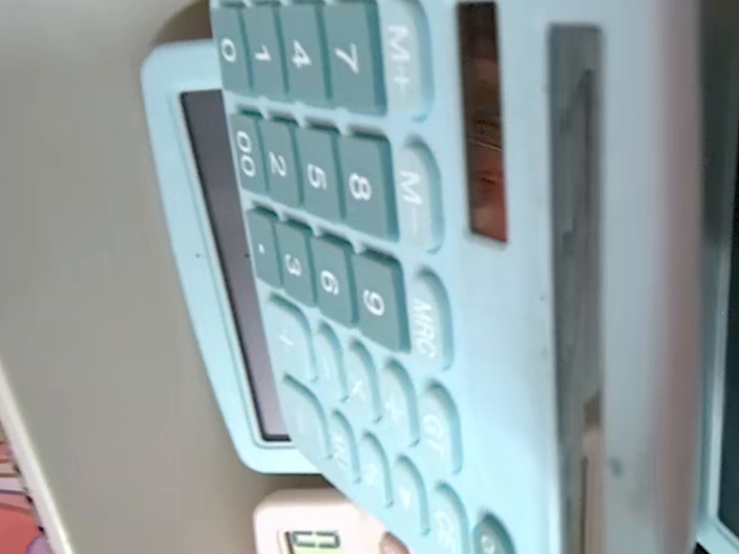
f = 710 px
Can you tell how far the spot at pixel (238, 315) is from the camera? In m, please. I'd estimate 0.216m.
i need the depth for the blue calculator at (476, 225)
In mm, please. Approximately 113mm.
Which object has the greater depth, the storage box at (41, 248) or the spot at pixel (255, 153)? The storage box at (41, 248), it's more distant.
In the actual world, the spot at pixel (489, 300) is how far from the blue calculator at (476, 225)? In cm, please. The distance is about 1.1cm.
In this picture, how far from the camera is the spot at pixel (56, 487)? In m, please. Its depth is about 0.211m.
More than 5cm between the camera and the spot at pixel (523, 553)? yes
